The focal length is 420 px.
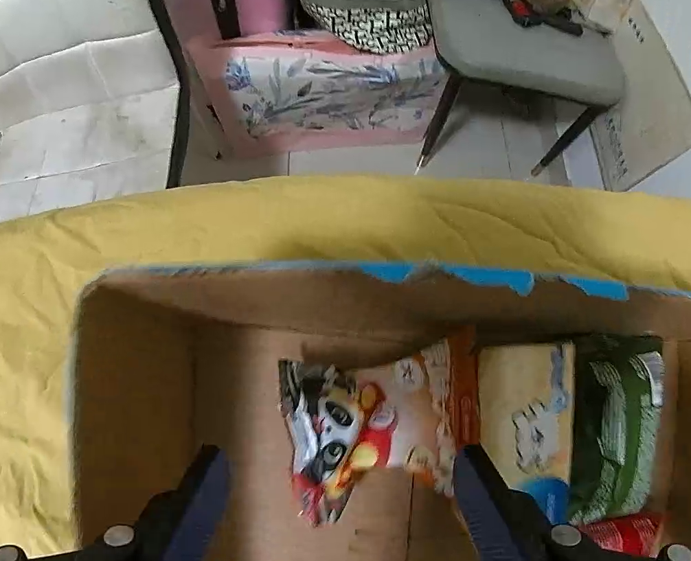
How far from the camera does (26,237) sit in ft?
0.755

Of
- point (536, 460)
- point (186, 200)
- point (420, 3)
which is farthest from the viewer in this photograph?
point (420, 3)

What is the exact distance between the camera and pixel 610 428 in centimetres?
16.7

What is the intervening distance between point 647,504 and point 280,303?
0.900ft

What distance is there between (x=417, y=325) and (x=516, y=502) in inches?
4.51

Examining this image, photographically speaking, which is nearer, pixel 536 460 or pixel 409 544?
pixel 536 460

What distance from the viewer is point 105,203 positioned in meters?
0.250

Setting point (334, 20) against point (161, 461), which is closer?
point (161, 461)

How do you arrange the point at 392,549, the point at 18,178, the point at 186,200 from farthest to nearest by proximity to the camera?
the point at 18,178 → the point at 186,200 → the point at 392,549

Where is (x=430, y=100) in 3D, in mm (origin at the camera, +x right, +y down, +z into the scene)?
(185, -401, 858)

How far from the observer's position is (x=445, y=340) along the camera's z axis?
177mm

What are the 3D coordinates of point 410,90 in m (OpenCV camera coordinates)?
(0.132, -0.393, 0.796)

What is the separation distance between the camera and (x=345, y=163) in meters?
1.054

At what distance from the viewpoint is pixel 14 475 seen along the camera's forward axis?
0.623 feet

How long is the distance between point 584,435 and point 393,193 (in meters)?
0.175

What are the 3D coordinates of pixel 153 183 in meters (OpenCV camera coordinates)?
(-0.279, -0.150, 0.566)

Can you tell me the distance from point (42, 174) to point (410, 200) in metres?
0.658

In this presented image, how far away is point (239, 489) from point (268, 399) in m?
0.052

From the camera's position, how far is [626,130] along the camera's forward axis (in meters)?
0.701

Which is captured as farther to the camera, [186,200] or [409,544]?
[186,200]

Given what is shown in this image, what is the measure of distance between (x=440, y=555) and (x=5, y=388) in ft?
0.961

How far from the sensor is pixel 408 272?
117 mm

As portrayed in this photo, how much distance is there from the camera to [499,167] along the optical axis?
1.071 m
